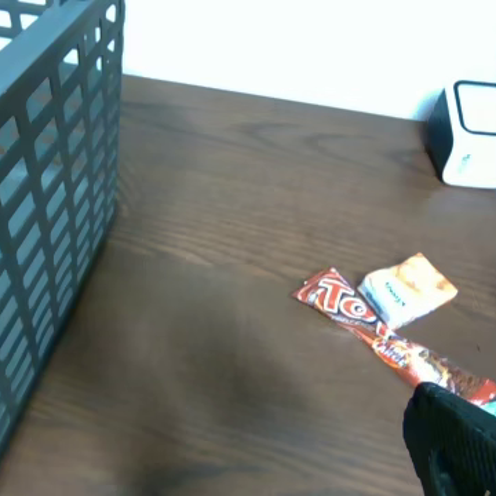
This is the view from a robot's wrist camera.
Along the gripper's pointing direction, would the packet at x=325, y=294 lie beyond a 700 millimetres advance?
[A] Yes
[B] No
B
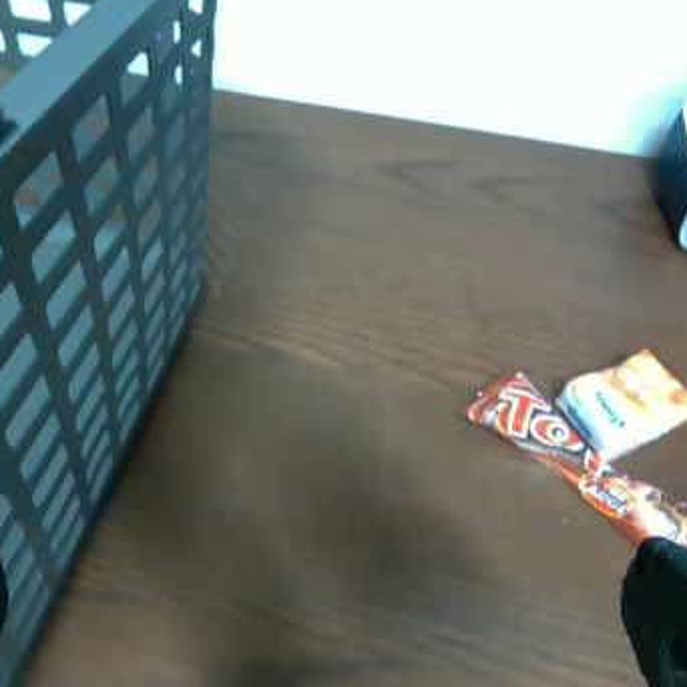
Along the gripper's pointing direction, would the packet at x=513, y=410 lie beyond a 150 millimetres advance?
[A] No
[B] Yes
B
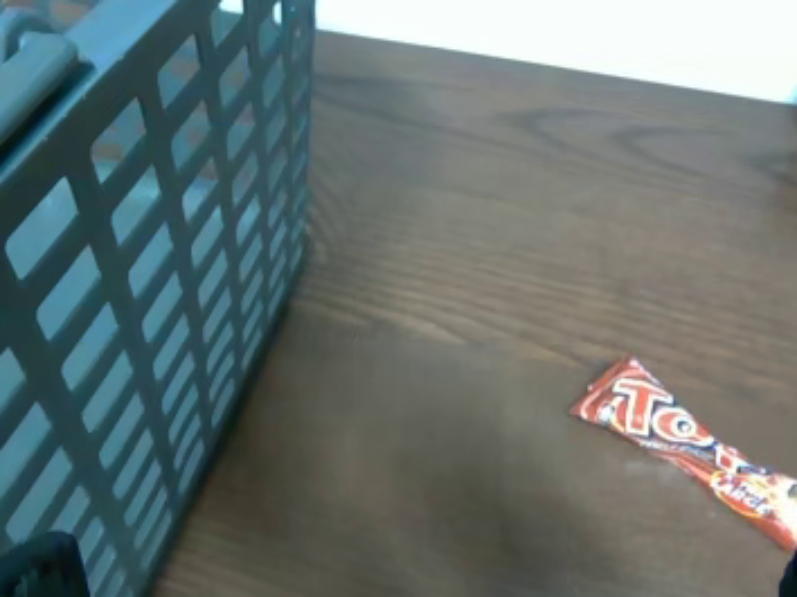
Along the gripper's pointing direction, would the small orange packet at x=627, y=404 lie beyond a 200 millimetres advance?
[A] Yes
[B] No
A
